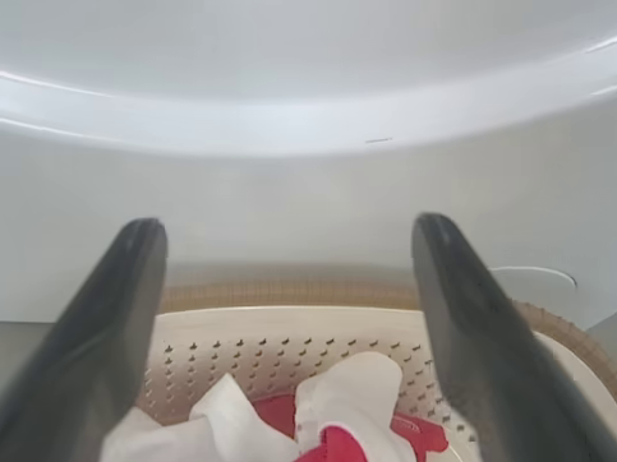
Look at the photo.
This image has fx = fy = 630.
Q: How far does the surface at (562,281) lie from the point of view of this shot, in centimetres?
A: ~39.6 cm
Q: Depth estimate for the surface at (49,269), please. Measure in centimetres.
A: ~34.1 cm
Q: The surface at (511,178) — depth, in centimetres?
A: ~28.1 cm
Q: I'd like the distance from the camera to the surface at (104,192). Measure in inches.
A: ~10.8 in
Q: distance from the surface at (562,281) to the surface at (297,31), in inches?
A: ~10.2 in
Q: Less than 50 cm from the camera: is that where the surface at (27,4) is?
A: yes
